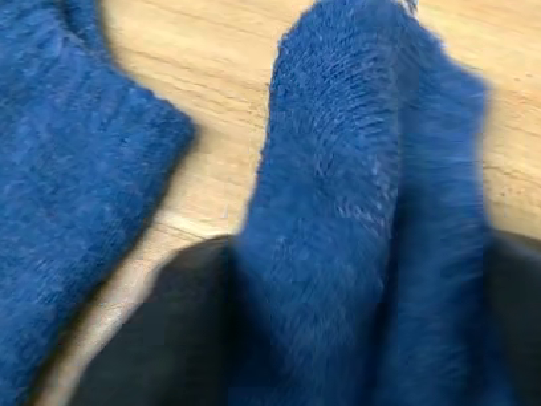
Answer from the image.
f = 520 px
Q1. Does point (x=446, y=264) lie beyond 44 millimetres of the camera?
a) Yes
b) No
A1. a)

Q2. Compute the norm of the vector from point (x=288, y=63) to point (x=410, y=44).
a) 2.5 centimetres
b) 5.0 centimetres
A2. a)

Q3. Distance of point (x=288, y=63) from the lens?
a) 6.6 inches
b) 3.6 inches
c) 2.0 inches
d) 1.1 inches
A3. b)

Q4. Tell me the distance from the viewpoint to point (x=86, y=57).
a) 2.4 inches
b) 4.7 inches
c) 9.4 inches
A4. b)

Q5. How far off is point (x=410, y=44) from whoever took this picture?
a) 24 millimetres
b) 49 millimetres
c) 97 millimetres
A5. c)

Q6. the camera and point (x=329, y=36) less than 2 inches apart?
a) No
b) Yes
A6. a)

